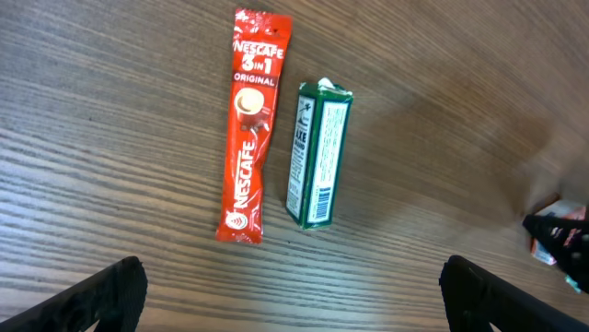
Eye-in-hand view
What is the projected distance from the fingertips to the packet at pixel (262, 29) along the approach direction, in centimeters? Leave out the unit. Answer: 12.8
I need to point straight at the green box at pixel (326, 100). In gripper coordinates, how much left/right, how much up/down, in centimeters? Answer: 1.9 right; 2.9 up
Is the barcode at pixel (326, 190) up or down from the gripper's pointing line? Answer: down
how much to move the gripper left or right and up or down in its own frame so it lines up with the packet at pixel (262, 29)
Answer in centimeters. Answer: 2.0 left; 6.8 up
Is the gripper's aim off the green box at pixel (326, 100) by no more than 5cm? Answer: Yes.
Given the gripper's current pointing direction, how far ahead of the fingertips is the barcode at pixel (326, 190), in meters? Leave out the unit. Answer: 0.107
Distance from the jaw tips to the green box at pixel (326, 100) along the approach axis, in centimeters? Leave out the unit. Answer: 11.1
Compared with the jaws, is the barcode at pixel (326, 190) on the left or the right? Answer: right
